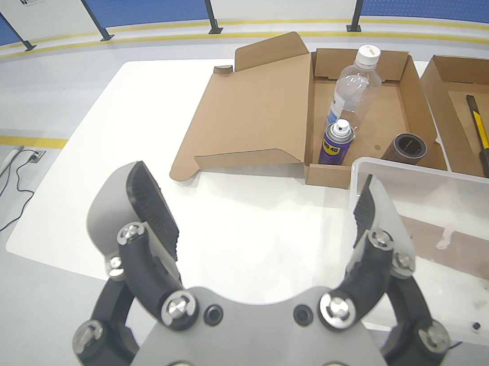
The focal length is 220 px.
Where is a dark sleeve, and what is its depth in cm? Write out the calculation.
Location: (407, 147)
Opposite edges: (389, 145), (426, 151)
Span in pixels = sqrt((426 - 389)**2 + (151 - 145)**2) = 37 px
True span ~ 5.5 cm
Distance from the camera = focal length * true span / span in pixels = 220 * 5.5 / 37 = 32.7 cm
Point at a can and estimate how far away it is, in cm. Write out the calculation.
Location: (336, 142)
Opposite edges: (323, 139), (350, 145)
Span in pixels = sqrt((350 - 323)**2 + (145 - 139)**2) = 28 px
True span ~ 4.1 cm
Distance from the camera = focal length * true span / span in pixels = 220 * 4.1 / 28 = 32.2 cm
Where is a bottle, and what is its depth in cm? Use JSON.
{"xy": [354, 89], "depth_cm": 31.4}
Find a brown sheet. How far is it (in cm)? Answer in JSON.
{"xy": [459, 250], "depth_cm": 30.7}
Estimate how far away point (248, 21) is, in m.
2.262
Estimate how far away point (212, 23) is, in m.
2.298
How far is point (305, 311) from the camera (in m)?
0.062
